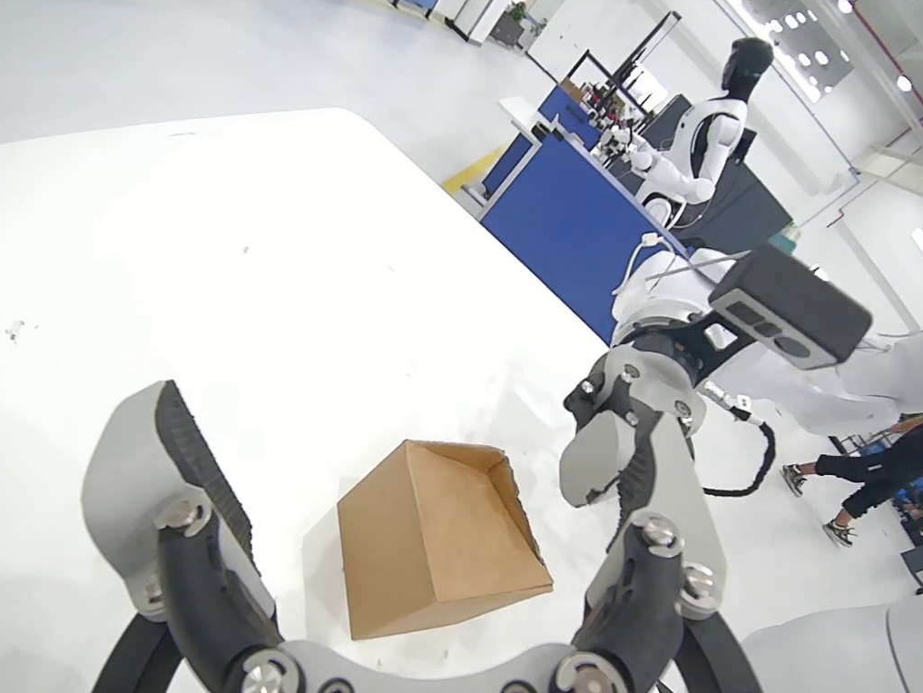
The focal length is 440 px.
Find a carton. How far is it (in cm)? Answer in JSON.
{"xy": [423, 544], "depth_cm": 19.7}
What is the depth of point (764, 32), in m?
4.803
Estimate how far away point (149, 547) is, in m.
0.075
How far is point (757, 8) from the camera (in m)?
4.734
